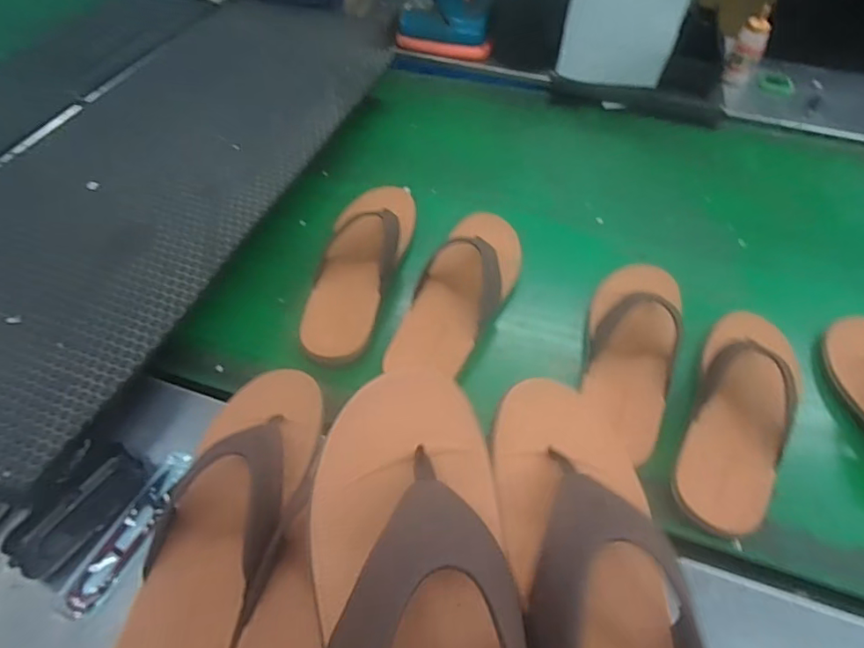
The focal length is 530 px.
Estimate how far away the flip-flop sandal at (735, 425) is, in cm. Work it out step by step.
Edges: (765, 318), (713, 533)
True size ≈ 22.7 cm
Apparent size = √((765 − 713)² + (533 − 318)²) = 221 px
Depth = focal length × true size ÷ apparent size = 530 × 22.7 ÷ 221 = 54.4 cm
